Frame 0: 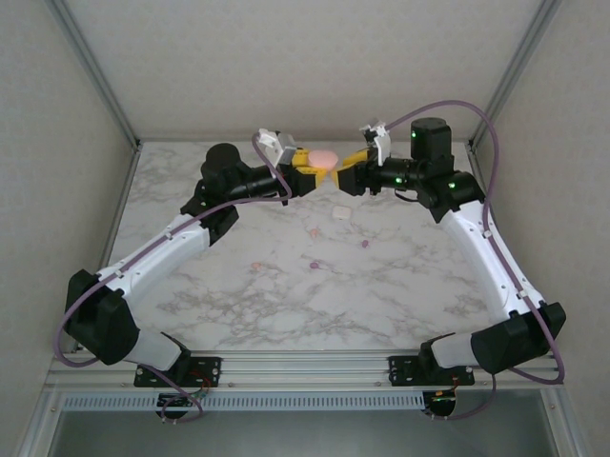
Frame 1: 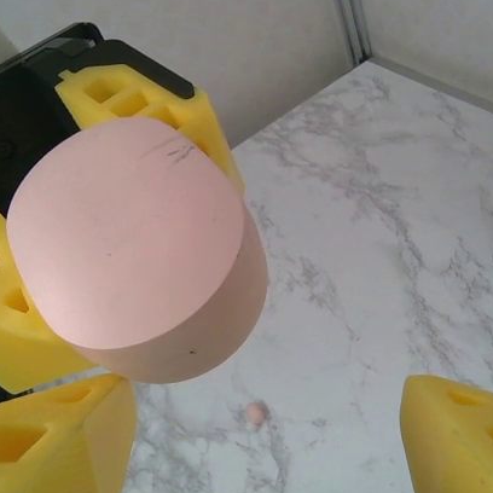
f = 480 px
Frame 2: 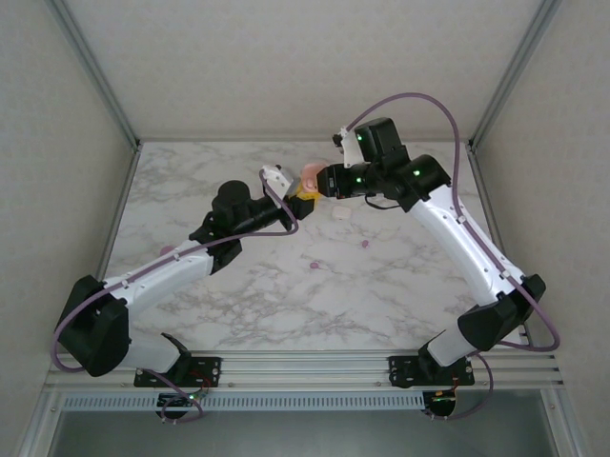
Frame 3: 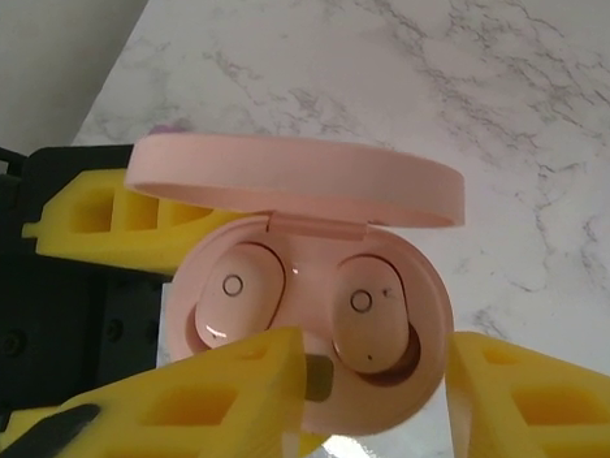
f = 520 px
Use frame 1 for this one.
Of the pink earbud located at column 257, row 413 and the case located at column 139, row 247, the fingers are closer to the case.
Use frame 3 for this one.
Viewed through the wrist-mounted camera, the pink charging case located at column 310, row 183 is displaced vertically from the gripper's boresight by 3.8 cm up.
